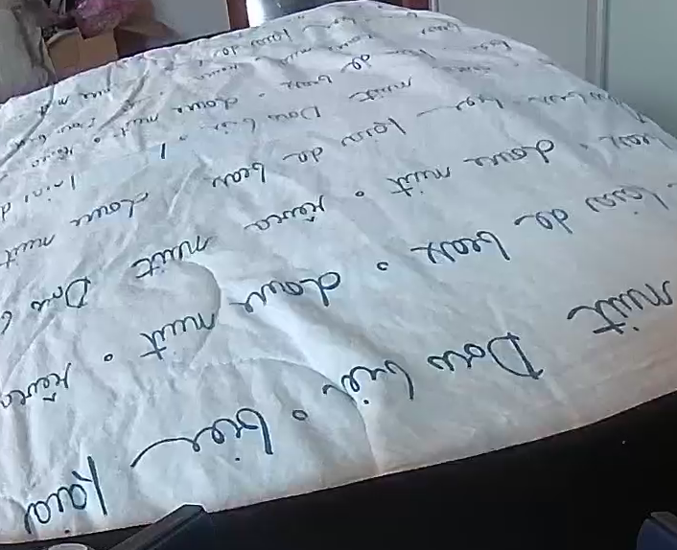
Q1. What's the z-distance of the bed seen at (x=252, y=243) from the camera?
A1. 34 centimeters

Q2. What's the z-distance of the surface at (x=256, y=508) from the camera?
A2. 20 centimeters

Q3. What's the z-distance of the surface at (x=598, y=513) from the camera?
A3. 18 centimeters

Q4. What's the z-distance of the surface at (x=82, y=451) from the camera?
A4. 24 centimeters

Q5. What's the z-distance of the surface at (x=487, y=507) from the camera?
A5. 18 centimeters

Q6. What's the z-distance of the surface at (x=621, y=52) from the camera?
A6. 83 centimeters

